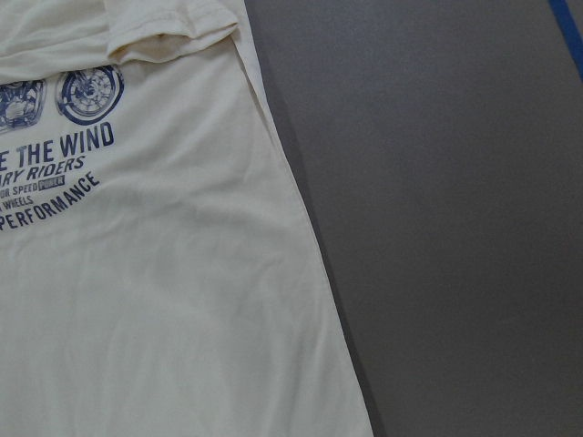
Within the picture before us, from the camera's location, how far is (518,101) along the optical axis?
0.262 meters

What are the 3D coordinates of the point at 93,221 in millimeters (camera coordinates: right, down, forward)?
(-135, 3, 284)

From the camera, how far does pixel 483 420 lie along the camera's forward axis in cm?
23.6

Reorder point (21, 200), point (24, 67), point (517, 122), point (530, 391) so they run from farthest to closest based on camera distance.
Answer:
point (24, 67), point (21, 200), point (517, 122), point (530, 391)

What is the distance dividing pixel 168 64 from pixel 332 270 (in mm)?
186

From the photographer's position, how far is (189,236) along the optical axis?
0.275 m

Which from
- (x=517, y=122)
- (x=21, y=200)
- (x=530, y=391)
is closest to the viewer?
(x=530, y=391)

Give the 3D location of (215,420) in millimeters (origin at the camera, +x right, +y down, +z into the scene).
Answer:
(-46, 122, 253)

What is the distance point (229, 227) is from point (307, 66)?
0.396 ft

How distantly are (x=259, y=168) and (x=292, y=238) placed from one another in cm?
5.1

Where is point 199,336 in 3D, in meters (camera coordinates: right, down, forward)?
(-0.058, 0.074, 0.263)

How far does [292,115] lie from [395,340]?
156mm

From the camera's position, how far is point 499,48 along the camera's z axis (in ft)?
0.882

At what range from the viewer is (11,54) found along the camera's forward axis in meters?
0.313

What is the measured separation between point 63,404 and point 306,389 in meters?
0.155

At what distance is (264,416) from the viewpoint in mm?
249

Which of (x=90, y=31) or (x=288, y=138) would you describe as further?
(x=90, y=31)

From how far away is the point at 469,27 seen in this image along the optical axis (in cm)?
27.4

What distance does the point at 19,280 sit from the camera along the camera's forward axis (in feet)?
0.931

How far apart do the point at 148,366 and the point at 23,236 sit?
4.99 inches

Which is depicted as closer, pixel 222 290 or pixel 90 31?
pixel 222 290

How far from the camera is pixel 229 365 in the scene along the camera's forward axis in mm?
257
